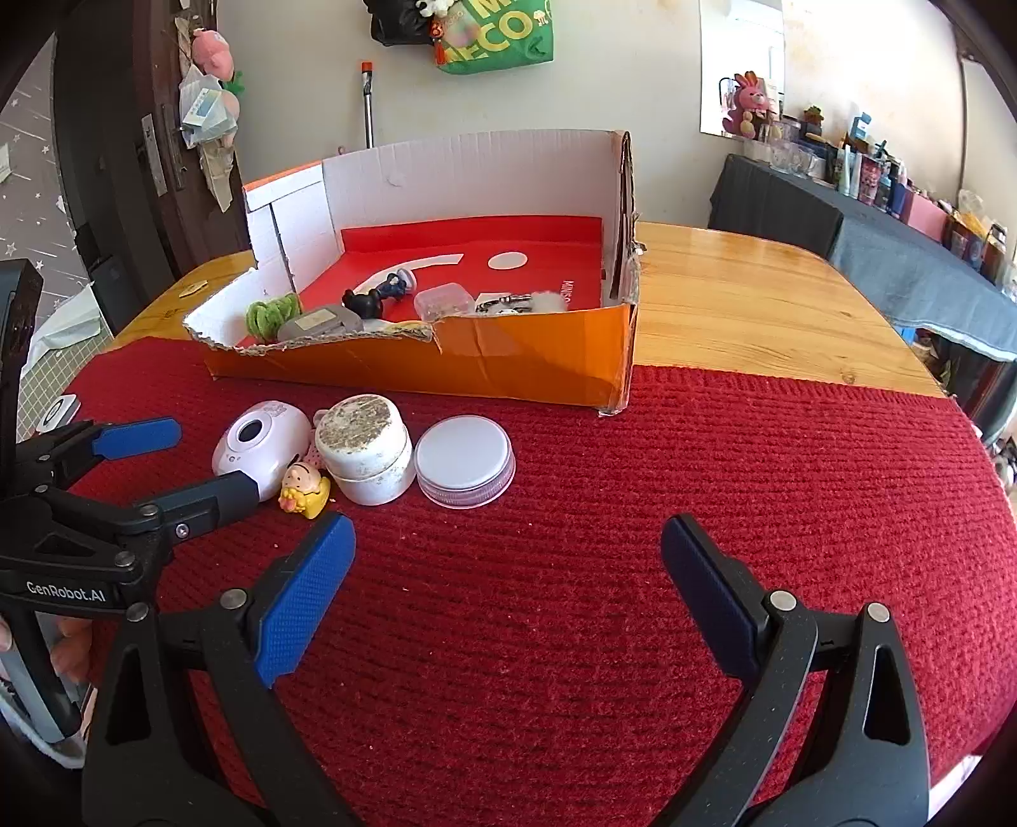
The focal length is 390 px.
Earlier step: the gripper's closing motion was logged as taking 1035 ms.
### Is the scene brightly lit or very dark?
Brightly lit

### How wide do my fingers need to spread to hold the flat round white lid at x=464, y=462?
3.5 cm.

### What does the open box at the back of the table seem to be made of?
It seems to be made of cardboard.

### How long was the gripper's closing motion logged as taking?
1035 ms

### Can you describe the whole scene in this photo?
A wooden table partly covered by a red ribbed cloth holds an open box with small items inside and a few small objects in front of it. Black gripper arms with blue pads reach in from the bottom and left. Behind the table are a pale wall with hanging bags and a cloth-covered surface crowded with bottles and other items.

